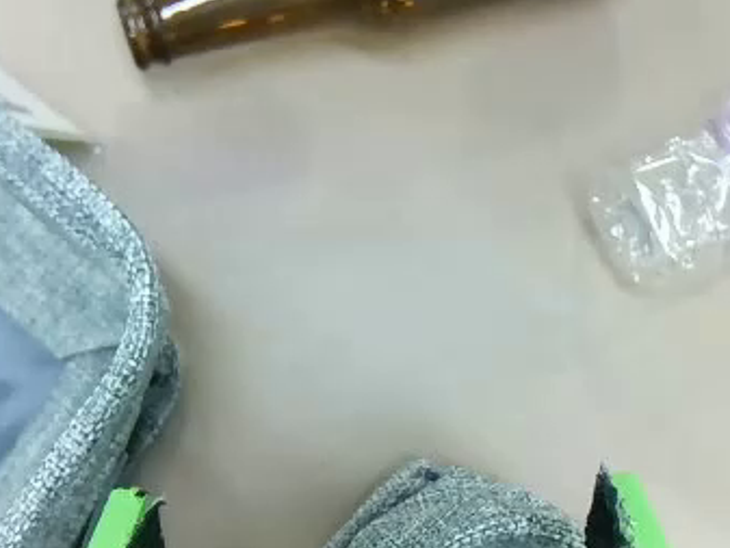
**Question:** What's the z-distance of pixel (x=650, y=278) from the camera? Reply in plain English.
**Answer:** Measured from the camera, pixel (x=650, y=278) is 28.9 cm away.

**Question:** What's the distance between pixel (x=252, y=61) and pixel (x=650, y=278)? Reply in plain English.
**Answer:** Taking depth into account, pixel (x=252, y=61) and pixel (x=650, y=278) are 17.0 cm apart.

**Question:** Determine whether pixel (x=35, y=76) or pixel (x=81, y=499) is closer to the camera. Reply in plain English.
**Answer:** Of pixel (x=35, y=76) and pixel (x=81, y=499), the one in front from the camera's view is pixel (x=81, y=499).

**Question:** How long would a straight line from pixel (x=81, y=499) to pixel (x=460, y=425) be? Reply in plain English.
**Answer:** The actual distance between pixel (x=81, y=499) and pixel (x=460, y=425) is close to 14.4 cm.

